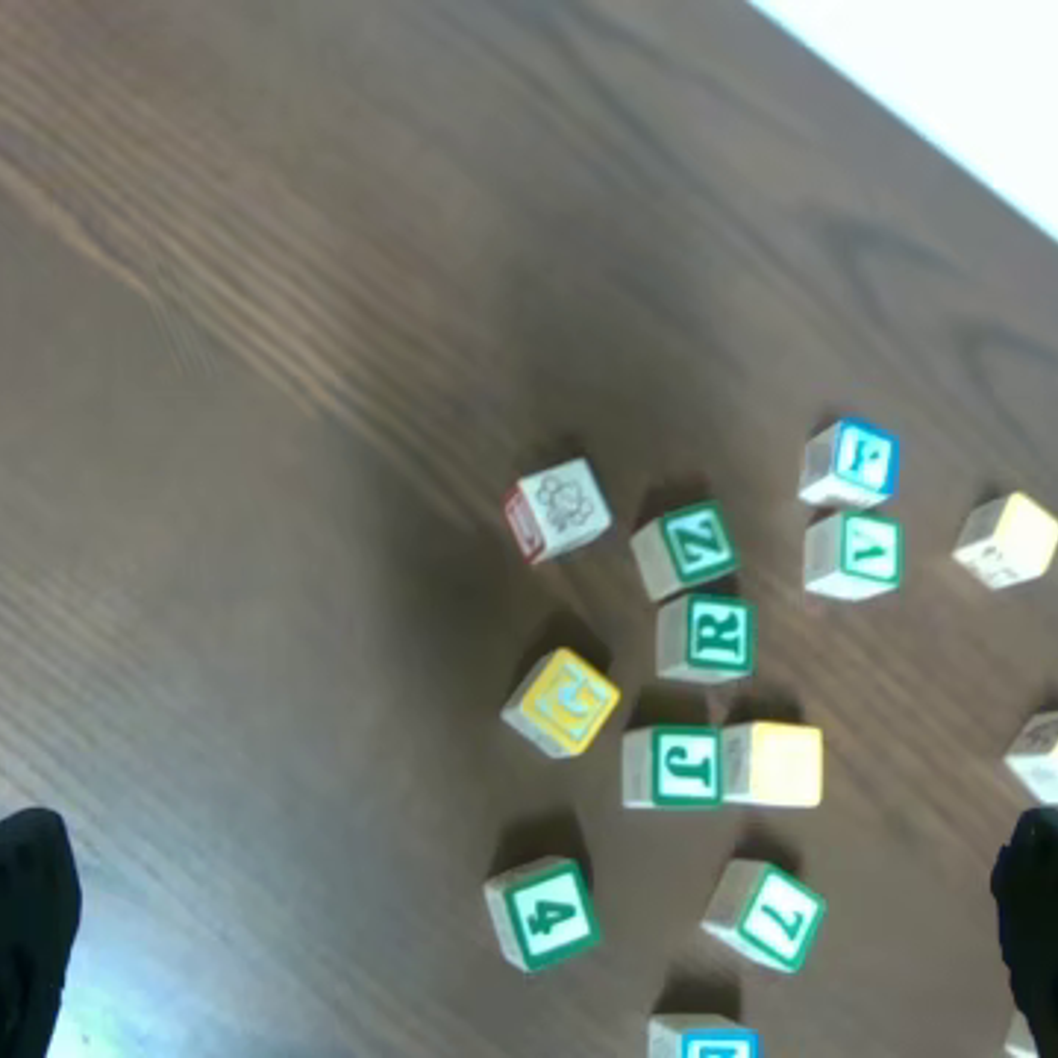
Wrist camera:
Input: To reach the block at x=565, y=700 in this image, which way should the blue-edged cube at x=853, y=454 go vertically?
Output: down
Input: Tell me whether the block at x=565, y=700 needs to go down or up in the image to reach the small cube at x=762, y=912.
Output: down
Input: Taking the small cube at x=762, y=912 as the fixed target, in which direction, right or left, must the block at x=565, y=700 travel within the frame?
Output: right
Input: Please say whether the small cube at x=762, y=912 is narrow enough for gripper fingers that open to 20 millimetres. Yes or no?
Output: no
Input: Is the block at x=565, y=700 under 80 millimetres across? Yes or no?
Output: yes
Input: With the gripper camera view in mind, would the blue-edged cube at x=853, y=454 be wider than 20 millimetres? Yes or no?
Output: yes
